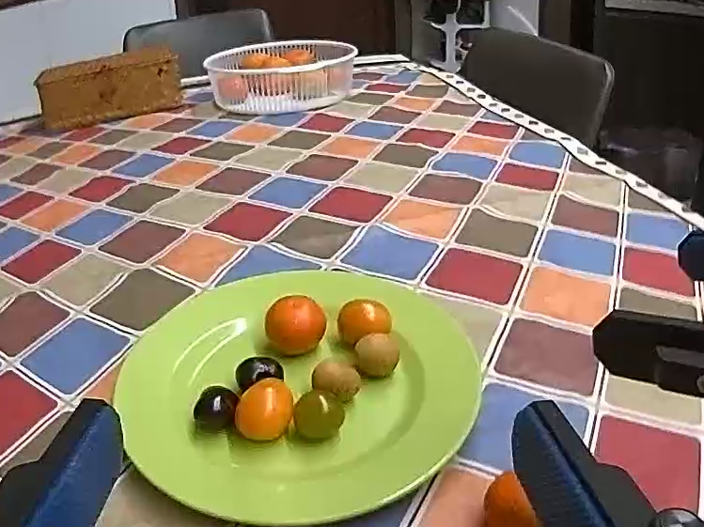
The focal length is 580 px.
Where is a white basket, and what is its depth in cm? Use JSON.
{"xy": [282, 75], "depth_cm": 85.4}
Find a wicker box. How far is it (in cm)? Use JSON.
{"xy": [109, 85], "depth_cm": 91.7}
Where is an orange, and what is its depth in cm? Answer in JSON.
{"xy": [508, 507], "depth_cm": 23.4}
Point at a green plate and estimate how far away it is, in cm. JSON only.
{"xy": [399, 459], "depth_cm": 28.3}
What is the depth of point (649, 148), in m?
2.047
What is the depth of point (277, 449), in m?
0.307
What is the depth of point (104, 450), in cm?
11.1
